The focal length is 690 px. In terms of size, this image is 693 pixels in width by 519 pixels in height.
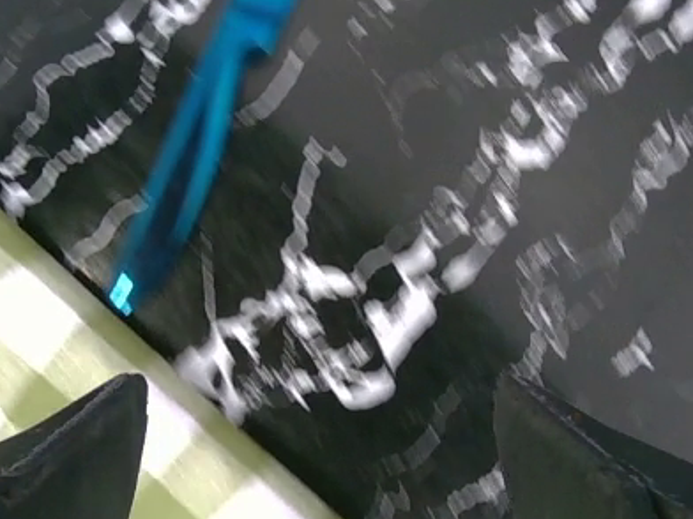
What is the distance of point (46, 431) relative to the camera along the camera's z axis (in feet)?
0.355

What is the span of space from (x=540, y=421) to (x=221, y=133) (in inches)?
6.40

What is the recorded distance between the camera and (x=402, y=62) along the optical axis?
25.1 cm

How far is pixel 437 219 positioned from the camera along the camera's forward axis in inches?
9.71

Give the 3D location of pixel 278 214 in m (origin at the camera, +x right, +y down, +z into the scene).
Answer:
(-0.024, -0.016, 0.243)

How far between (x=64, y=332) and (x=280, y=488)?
3.32 inches

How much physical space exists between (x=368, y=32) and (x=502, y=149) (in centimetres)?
6.3

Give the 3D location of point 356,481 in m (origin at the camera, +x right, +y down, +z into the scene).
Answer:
(0.003, 0.077, 0.236)

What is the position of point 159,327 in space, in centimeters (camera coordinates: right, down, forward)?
(-6.4, 2.4, 23.7)

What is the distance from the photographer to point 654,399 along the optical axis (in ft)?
0.808

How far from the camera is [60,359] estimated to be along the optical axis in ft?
0.706

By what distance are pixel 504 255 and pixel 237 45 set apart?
12.0cm

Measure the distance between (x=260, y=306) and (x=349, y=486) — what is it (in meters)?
0.070

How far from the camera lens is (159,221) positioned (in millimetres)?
240

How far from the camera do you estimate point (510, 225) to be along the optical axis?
0.814ft

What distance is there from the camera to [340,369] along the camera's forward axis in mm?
240

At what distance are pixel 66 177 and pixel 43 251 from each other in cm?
3.0

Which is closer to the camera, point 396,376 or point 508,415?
point 508,415

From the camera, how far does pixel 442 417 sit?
24.1cm

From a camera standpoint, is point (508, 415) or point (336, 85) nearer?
point (508, 415)
